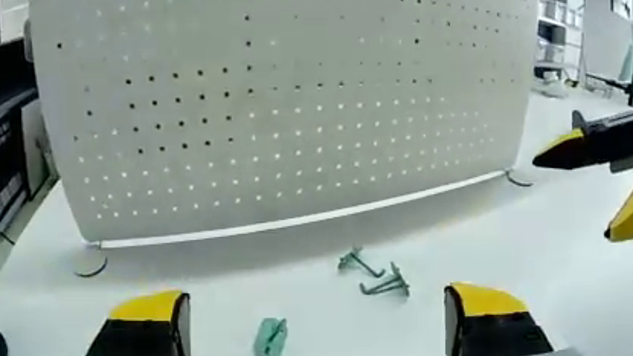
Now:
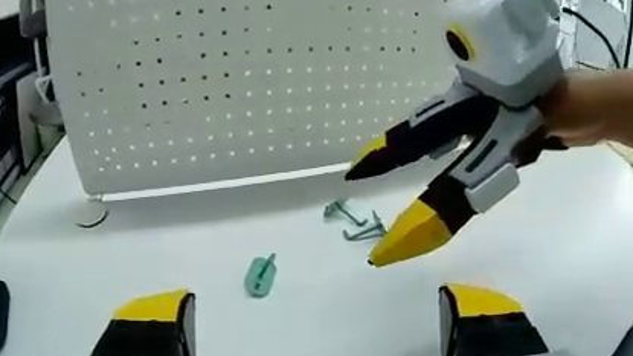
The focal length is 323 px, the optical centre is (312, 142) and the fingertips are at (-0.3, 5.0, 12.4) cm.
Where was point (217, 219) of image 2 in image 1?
[223, 271]
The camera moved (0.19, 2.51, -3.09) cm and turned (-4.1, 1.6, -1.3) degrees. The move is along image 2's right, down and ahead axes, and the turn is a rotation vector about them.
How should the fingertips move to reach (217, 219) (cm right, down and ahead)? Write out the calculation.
In image 1: (223, 271)
Lens distortion: too large to triangulate
Depth by eye ≈ 36.6 cm
Right of the camera ≈ -11.3 cm
Down from the camera ≈ 9.2 cm
Offset = (right, down, depth) - fingertips = (-11.3, 9.2, 36.6) - (-0.3, 5.0, 12.4) = (-11.0, 4.2, 24.2) cm
If I closed now, would that point be between the fingertips? no
